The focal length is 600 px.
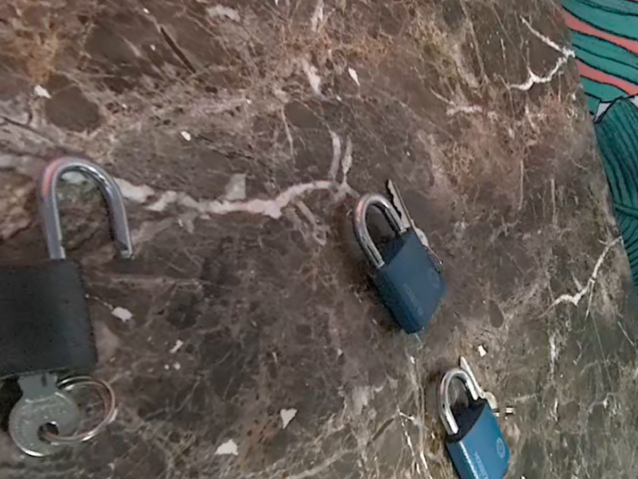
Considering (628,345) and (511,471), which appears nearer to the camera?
(511,471)

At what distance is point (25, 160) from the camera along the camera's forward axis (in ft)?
0.64

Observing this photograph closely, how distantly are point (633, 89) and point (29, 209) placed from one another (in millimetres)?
602

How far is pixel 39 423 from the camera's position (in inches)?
6.73

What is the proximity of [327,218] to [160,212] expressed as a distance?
3.09 inches

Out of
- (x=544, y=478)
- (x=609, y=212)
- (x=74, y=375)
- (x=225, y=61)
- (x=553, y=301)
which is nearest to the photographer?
(x=74, y=375)

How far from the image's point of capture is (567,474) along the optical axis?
0.38 m

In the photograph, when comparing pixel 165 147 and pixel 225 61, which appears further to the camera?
pixel 225 61

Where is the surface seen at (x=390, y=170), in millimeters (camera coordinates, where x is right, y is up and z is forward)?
(40, 32, 315)

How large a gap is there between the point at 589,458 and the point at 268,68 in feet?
1.10

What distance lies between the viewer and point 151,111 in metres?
0.23

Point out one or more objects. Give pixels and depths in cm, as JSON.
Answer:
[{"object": "black padlock", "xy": [23, 314], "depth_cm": 17.1}]

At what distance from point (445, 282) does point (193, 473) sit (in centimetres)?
15.5

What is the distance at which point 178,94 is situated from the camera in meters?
0.24

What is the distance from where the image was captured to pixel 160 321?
0.684ft

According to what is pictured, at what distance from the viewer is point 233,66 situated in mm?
259

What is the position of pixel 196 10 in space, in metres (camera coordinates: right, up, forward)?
(-0.042, 0.080, 0.254)

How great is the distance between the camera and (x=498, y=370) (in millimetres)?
345
